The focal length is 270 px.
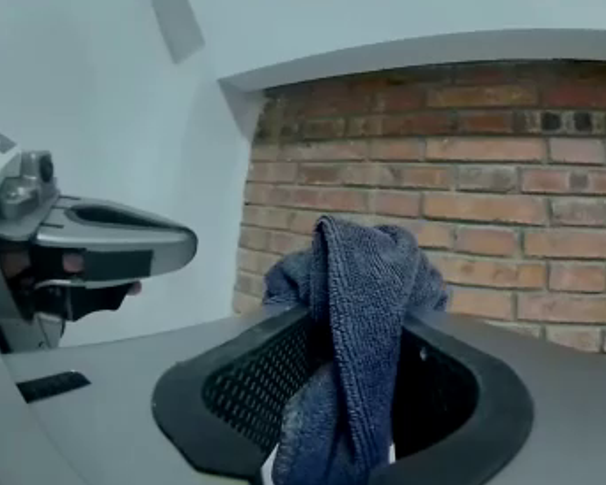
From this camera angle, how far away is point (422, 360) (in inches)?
3.23

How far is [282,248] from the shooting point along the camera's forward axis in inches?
26.43

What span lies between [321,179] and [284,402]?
55.4 cm

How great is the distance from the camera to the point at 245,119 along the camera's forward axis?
706 millimetres

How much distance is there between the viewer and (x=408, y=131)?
0.50 m

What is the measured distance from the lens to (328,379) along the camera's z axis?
98mm

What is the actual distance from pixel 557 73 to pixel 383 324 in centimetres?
62.0

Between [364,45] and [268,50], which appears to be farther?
[268,50]

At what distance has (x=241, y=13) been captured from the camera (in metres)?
0.54

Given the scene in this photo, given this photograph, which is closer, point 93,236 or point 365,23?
point 93,236

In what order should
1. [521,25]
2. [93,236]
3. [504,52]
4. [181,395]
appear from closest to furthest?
[181,395]
[93,236]
[521,25]
[504,52]

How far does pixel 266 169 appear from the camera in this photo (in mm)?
704

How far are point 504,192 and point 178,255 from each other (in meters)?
0.51

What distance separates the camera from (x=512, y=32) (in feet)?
0.84

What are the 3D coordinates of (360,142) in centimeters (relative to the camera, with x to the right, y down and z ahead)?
(12.8, -22.1, 55.7)

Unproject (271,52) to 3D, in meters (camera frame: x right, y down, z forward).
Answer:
(-0.084, -0.426, 0.509)

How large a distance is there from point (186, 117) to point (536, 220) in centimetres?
78.4

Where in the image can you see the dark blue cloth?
(342,432)
